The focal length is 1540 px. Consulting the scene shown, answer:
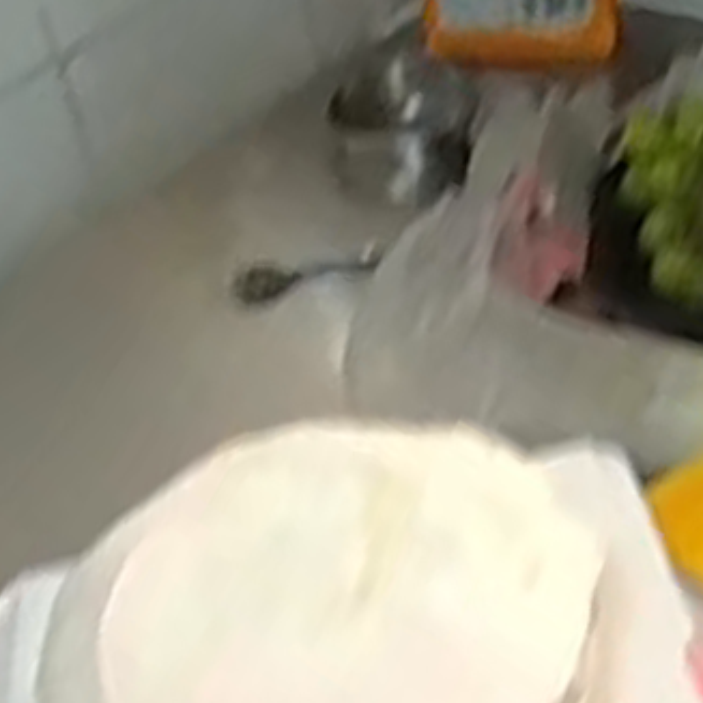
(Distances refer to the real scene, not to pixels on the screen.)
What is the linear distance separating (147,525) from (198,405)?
56.7cm

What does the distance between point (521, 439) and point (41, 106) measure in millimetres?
378

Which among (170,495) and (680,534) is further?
(680,534)

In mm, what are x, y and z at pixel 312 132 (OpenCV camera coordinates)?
(-26, -149, 1049)

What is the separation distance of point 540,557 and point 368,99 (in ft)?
2.034

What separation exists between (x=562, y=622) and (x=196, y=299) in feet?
2.135

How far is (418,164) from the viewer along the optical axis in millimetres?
972

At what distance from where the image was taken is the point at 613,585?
0.509 meters

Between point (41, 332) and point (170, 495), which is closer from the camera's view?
point (170, 495)

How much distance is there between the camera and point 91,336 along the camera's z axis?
995 millimetres

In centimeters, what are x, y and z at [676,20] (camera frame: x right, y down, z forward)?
(22.7, -23.2, 105.3)

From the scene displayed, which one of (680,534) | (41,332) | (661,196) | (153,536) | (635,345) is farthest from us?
(41,332)

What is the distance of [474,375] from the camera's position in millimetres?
750

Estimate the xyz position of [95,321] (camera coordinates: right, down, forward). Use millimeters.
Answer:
(-161, -20, 996)

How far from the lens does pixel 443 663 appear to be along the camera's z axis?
396 millimetres

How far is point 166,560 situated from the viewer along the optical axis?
17.44 inches

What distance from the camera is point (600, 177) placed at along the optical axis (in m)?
0.877

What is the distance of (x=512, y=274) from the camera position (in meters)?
0.793

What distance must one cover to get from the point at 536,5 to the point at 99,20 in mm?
290

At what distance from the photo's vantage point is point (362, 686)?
0.395 meters

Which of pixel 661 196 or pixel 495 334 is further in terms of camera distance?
pixel 661 196

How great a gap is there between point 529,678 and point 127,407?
0.650 m

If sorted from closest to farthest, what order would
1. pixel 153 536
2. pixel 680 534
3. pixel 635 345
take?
1. pixel 153 536
2. pixel 680 534
3. pixel 635 345
